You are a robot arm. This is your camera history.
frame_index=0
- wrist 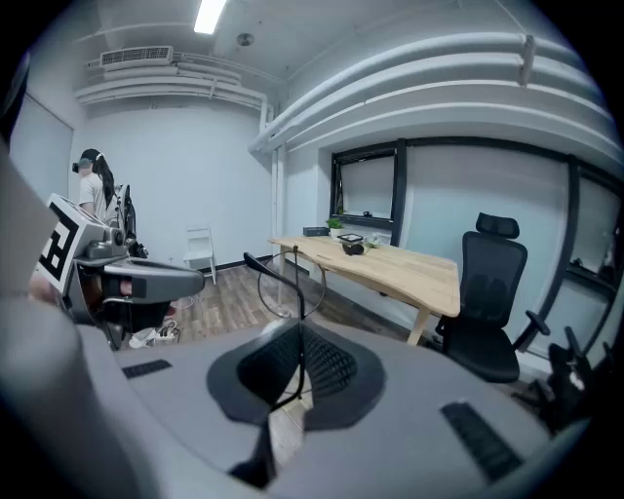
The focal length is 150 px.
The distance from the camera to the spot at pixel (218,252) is 2.22 m.
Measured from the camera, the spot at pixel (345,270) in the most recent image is 0.75 m away.
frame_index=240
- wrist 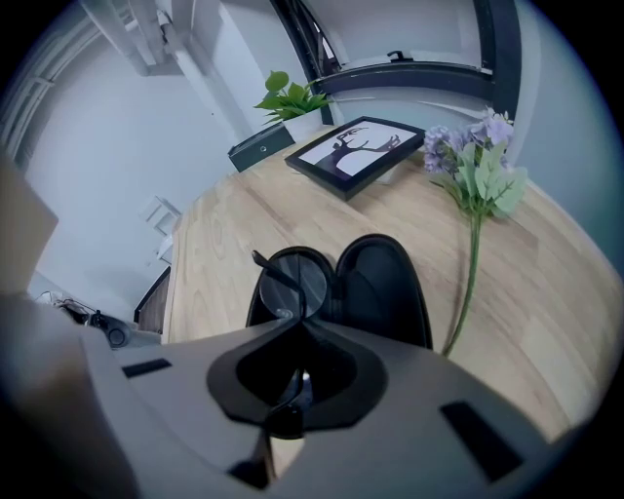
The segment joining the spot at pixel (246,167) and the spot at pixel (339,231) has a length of 0.48 m.
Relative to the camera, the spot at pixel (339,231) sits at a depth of 0.19 m.
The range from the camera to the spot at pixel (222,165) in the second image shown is 1.44 m.
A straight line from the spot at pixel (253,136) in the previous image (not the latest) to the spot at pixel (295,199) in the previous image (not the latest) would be 1.35 m long.
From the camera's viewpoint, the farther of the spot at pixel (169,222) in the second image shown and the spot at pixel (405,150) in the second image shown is the spot at pixel (169,222) in the second image shown.
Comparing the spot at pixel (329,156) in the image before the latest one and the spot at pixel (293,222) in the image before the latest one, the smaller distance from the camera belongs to the spot at pixel (329,156) in the image before the latest one.
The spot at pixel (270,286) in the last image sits 0.14 m from the camera.
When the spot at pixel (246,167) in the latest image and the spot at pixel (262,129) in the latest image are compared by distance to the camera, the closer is the spot at pixel (246,167) in the latest image.
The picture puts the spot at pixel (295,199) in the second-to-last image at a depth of 2.20 m.
